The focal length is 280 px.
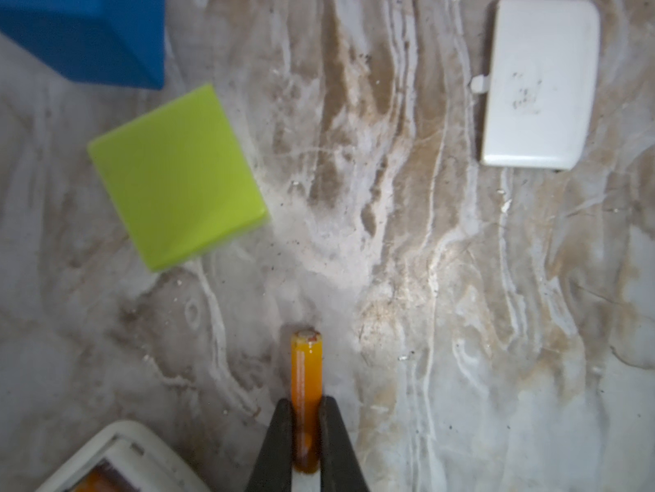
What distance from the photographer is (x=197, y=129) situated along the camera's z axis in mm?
59

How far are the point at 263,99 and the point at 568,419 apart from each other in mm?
157

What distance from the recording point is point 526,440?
0.110 metres

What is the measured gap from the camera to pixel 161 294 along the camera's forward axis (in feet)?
0.284

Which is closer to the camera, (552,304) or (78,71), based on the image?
(78,71)

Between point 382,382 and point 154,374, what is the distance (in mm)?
80

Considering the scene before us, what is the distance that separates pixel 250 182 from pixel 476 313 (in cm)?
9.0

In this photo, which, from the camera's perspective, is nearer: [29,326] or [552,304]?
[29,326]

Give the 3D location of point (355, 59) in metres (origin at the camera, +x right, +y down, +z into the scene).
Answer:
(0.009, -0.056, 0.093)

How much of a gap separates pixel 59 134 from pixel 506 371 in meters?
0.170

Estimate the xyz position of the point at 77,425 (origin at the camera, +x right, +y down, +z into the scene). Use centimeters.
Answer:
(-8.5, 5.7, 8.4)

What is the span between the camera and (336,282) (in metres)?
0.096

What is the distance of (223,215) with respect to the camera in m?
0.061

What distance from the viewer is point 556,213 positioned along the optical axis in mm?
107

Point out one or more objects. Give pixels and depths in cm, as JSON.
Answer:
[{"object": "blue cube", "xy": [85, 38], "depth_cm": 6.1}, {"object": "green cube", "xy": [176, 176], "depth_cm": 5.9}, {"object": "orange battery", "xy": [305, 366], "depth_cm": 8.6}, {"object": "remote control", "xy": [128, 443], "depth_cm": 7.5}]

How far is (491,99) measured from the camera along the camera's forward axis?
0.317 ft

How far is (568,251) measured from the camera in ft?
0.355
